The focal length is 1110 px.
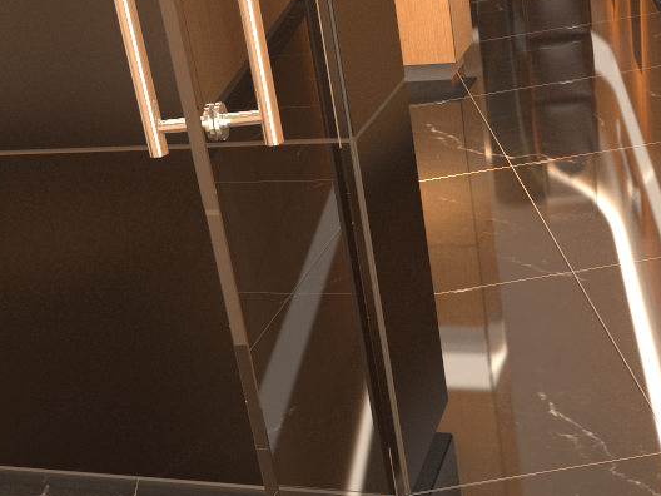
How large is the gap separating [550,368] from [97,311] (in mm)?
1253

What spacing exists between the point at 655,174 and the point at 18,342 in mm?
2506

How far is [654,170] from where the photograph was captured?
4210mm

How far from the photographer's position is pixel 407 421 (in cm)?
256

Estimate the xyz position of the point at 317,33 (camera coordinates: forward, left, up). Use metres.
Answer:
(2.07, 0.02, 0.40)

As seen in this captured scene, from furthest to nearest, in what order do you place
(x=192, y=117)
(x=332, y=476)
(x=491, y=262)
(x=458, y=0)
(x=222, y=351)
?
1. (x=458, y=0)
2. (x=491, y=262)
3. (x=222, y=351)
4. (x=332, y=476)
5. (x=192, y=117)

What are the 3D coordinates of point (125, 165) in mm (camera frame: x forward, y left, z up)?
(2418, 445, 179)

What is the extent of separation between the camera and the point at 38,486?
2.95 m

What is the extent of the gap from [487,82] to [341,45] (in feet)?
11.6

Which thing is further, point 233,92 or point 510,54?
point 510,54

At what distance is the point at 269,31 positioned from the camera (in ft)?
5.55

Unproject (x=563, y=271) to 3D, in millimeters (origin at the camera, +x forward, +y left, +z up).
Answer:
(3584, -756, -75)

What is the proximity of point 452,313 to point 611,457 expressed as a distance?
877 mm

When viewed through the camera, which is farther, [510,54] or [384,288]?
[510,54]

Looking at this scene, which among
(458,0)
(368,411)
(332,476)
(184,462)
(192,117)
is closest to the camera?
(192,117)

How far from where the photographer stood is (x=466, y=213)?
4.12m

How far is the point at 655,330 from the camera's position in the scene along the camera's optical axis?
10.4 ft

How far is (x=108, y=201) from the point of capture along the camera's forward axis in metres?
2.47

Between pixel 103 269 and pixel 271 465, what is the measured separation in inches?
46.0

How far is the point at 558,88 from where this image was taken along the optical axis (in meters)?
5.30

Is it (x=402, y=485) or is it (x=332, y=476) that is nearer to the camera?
(x=332, y=476)

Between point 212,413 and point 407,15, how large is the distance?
133 inches

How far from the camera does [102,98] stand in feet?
7.74
